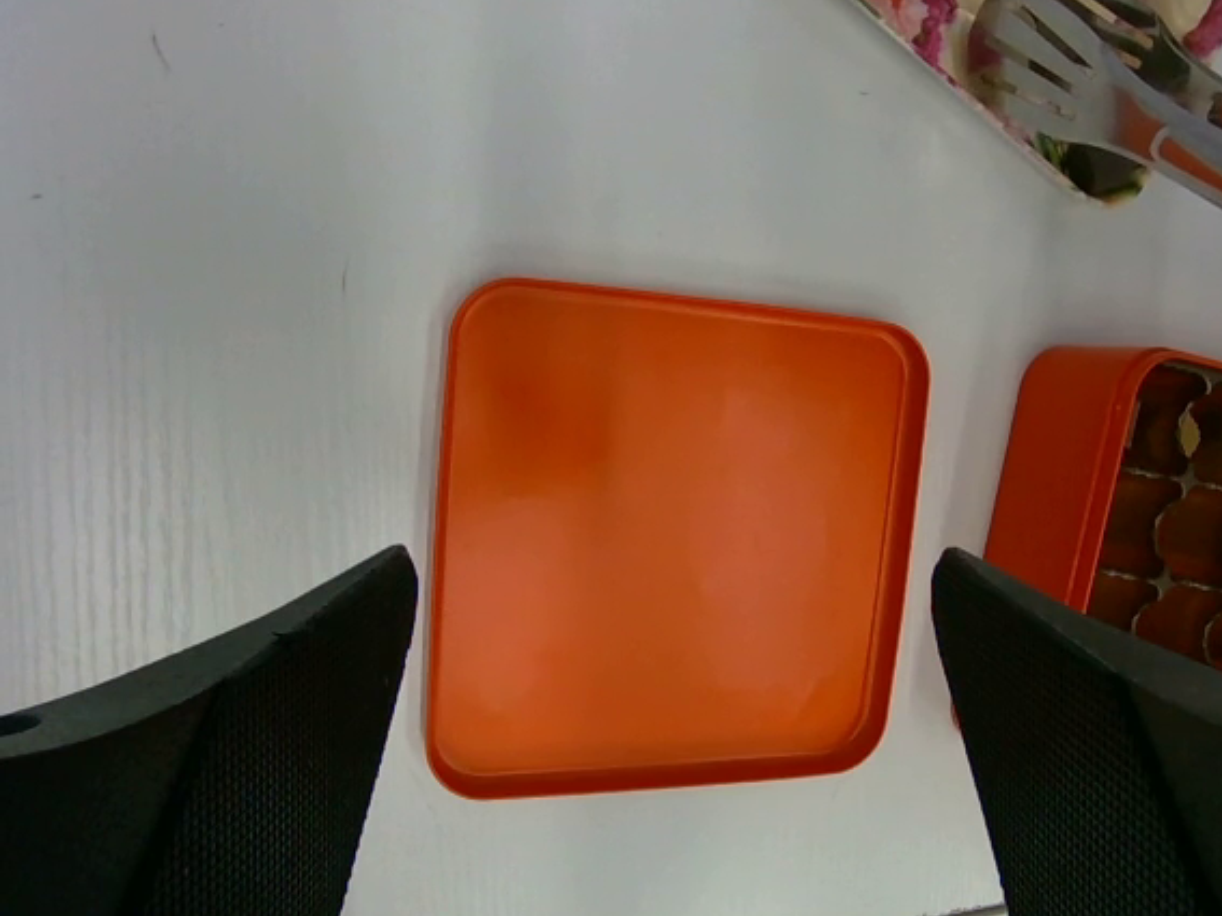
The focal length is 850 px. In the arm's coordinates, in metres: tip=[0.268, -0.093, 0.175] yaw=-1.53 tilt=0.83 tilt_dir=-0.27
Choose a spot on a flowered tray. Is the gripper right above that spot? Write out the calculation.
Flowered tray: at (927, 1)
Where the gripper would land: (532, 475)
Error right in the image ≈ 0.150 m
Error up in the image ≈ 0.178 m
Image right, in the arm's axes = (cos(yaw), sin(yaw)) = (cos(-1.53), sin(-1.53)) = (0.041, -0.999)
Image up, in the arm's axes = (-sin(yaw), cos(yaw)) = (0.999, 0.041)
Move = error right * image right + error up * image up = 0.150 * (0.041, -0.999) + 0.178 * (0.999, 0.041) = (0.184, -0.143) m
New position = tip + move = (0.268, -0.093) + (0.184, -0.143) = (0.452, -0.236) m
Distance to move = sqrt(0.184^2 + (-0.143)^2) = 0.233 m
Lined up (within 0.02 m)? 0.233 >= 0.02, so no
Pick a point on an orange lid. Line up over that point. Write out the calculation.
Orange lid: at (682, 475)
Where the gripper would land: (532, 475)
Error right in the image ≈ 0.056 m
Error up in the image ≈ -0.002 m
Image right, in the arm's axes = (cos(yaw), sin(yaw)) = (cos(-1.53), sin(-1.53)) = (0.041, -0.999)
Image up, in the arm's axes = (-sin(yaw), cos(yaw)) = (0.999, 0.041)
Move = error right * image right + error up * image up = 0.056 * (0.041, -0.999) + (-0.002) * (0.999, 0.041) = (0.000, -0.056) m
New position = tip + move = (0.268, -0.093) + (0.000, -0.056) = (0.268, -0.149) m
Distance to move = sqrt(0.000^2 + (-0.056)^2) = 0.056 m
Already lined up (within 0.02 m)? 0.056 >= 0.02, so no
